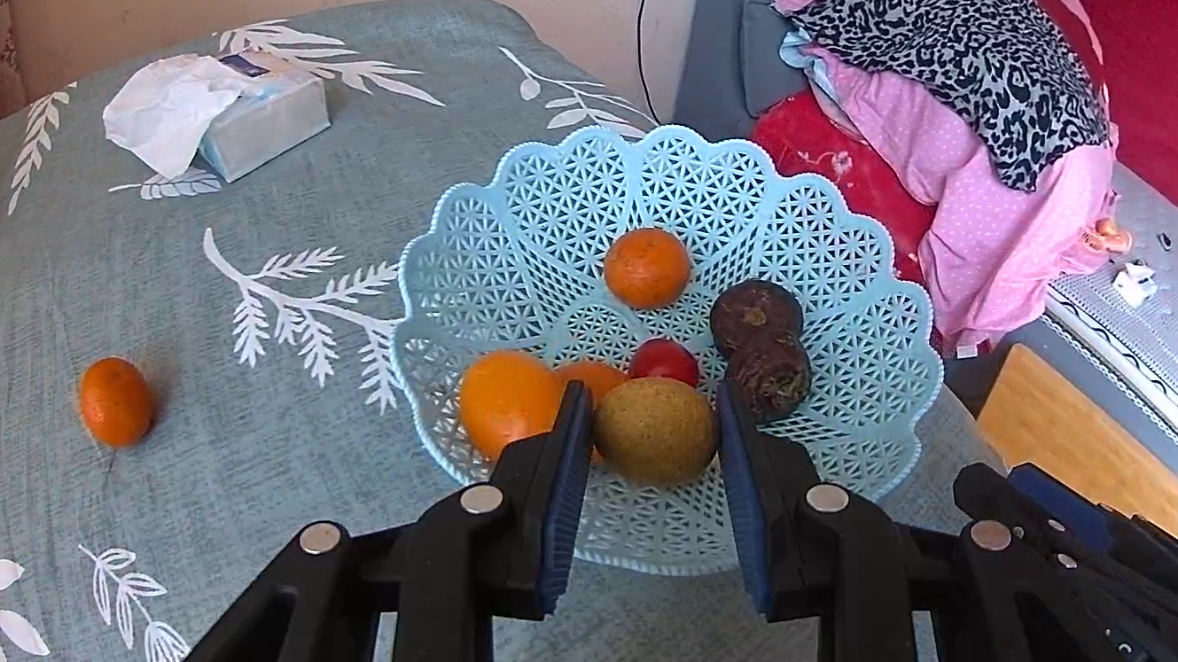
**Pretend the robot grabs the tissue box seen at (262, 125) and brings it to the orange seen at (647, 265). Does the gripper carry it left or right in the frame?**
right

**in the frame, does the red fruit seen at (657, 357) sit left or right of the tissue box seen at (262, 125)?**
right

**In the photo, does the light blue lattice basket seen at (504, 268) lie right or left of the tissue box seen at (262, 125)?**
right

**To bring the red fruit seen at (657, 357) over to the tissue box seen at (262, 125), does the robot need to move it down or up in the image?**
up

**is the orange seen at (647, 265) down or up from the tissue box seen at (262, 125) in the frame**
down

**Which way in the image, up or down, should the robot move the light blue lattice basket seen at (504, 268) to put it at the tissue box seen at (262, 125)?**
up

